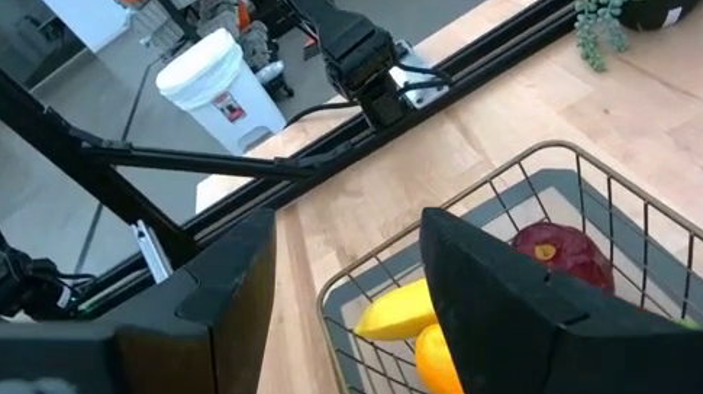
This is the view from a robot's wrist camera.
(1) How far must the fingertips go to be at the yellow banana? Use a full sentence.
Solution: The distance separating the yellow banana from the fingertips is 10.2 inches.
(2) how much do we shift the wrist sideways to center the fingers on the basket at <666, 251>
Use a full sentence.
Solution: Measured sideways from the fingers, the position of the basket at <666, 251> is 10.7 inches to the right.
(3) remaining end effector advance to the basket at <666, 251>? Use a full sentence.
Solution: The approach-axis offset between the TCP and the basket at <666, 251> is 8.4 inches.
